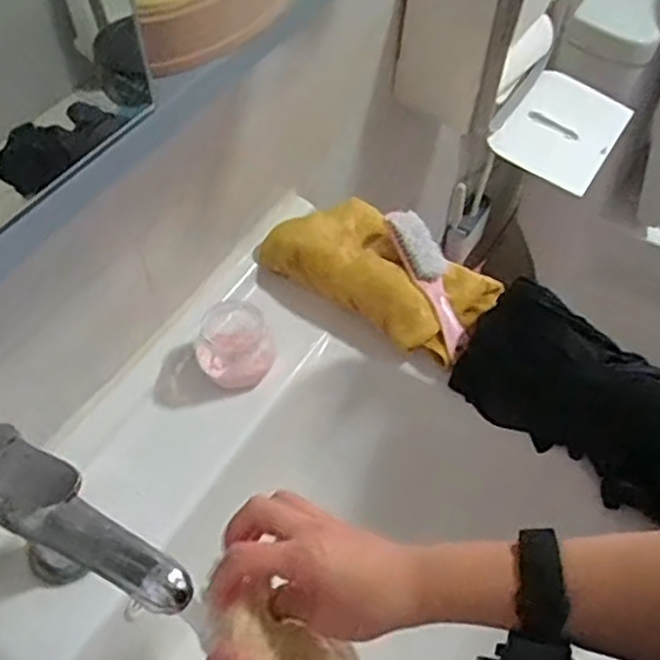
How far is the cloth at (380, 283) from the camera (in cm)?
70.9
